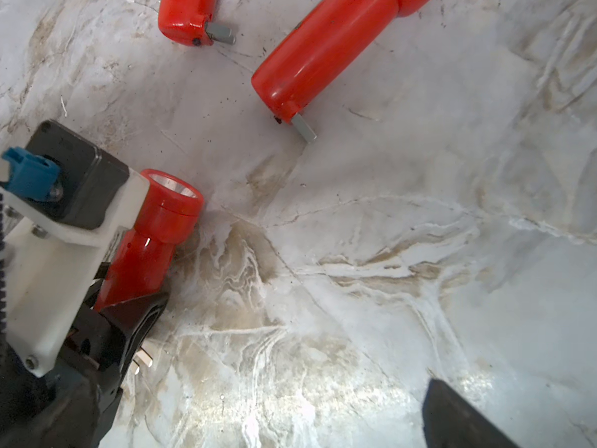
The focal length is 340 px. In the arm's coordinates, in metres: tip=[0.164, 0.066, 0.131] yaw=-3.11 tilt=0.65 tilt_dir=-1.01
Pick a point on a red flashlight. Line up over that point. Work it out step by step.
Red flashlight: pixel (173, 204)
Going straight down, the gripper lands at: (330, 312)
Offset right in the image: about -0.088 m
Offset up in the image: about 0.061 m
Image right, in the arm's axes = (cos(yaw), sin(yaw)) = (cos(-3.11), sin(-3.11)) = (-1.000, -0.032)
Image up, in the arm's axes = (-sin(yaw), cos(yaw)) = (0.032, -1.000)
Move = offset right * image right + offset up * image up = -0.088 * (-1.000, -0.032) + 0.061 * (0.032, -1.000) = (0.090, -0.058) m
New position = tip + move = (0.164, 0.066) + (0.090, -0.058) = (0.254, 0.008) m
Length of the move = sqrt(0.090^2 + (-0.058)^2) = 0.107 m
Lined up to begin with (within 0.02 m)? 0.107 >= 0.02, so no
